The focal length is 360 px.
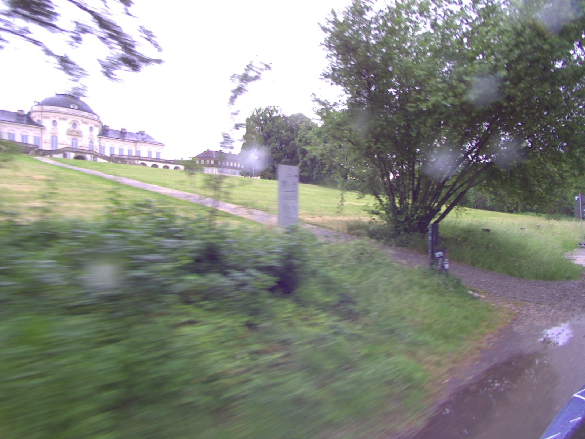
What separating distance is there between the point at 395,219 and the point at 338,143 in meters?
3.16

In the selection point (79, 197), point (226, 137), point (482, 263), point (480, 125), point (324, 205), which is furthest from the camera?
point (324, 205)

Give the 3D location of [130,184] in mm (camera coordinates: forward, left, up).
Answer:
(18678, 8296, 1721)

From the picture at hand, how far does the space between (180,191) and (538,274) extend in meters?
14.9

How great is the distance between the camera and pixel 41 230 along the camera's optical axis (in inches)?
219

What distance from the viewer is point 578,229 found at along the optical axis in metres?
22.4

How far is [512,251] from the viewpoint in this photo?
11483 mm

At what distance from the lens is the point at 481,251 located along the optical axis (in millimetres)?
9889

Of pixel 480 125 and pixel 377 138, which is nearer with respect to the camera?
pixel 377 138

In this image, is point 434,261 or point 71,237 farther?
point 434,261

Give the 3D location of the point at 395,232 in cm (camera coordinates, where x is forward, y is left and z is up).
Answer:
(1111, -317, -37)

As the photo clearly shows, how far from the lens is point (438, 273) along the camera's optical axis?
667cm

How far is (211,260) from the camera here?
5318 mm

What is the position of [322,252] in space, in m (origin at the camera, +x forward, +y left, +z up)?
(6.23, -0.52, -0.55)

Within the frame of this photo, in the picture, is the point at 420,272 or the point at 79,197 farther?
the point at 79,197

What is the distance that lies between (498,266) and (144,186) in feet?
53.0

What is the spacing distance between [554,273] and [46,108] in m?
10.9

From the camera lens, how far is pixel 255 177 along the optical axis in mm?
5508

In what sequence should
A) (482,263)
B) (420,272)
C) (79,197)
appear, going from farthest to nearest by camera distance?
1. (79,197)
2. (482,263)
3. (420,272)

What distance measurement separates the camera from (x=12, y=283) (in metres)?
3.59

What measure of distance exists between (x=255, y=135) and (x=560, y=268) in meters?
8.29

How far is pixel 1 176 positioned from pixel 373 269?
17123 mm

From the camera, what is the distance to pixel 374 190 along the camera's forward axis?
12096 mm
